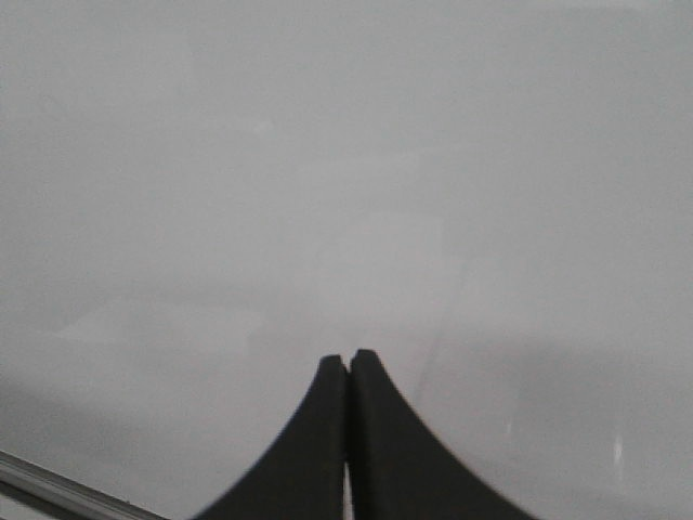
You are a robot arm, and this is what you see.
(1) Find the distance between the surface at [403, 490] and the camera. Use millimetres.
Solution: 67 mm
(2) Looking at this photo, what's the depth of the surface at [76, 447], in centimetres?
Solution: 32.7 cm
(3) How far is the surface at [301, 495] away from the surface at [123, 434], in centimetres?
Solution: 29.0 cm
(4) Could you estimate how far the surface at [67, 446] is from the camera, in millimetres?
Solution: 330 mm
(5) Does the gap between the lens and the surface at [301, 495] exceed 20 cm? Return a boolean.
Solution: false
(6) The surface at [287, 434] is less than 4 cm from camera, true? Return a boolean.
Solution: false
